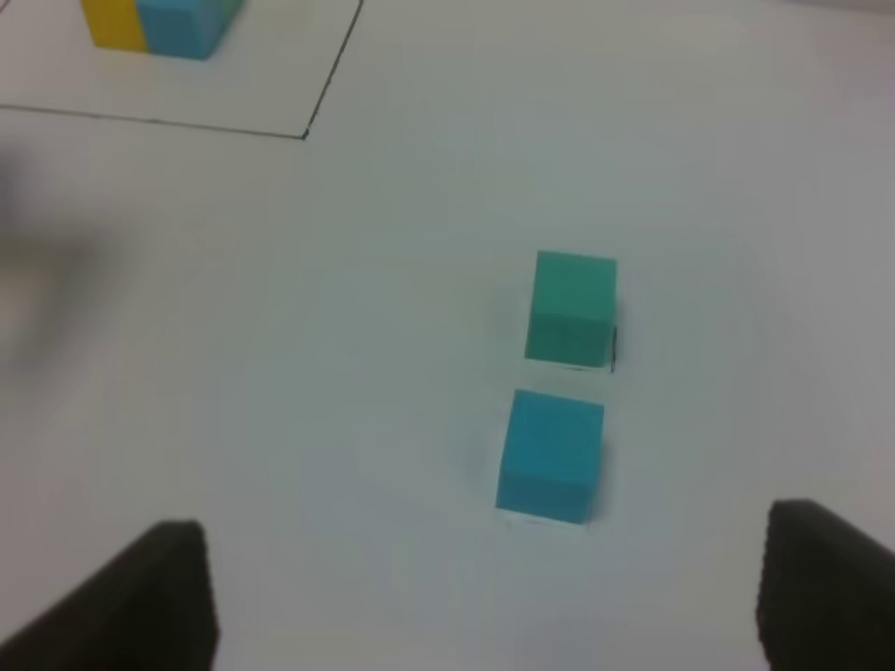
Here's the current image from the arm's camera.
Give the straight-line distance between the blue block at (550, 455) and the tool tip. Use centimetres. Round it. Write numbers in words. twenty-four centimetres
What's the camera's distance to the teal block at (571, 308)? Use centimetres. Round it. Write numbers in words. forty-one centimetres
lateral delta fingertips to the teal block at (571, 308)
Use centimetres. Round it. Write numbers in words. right six centimetres
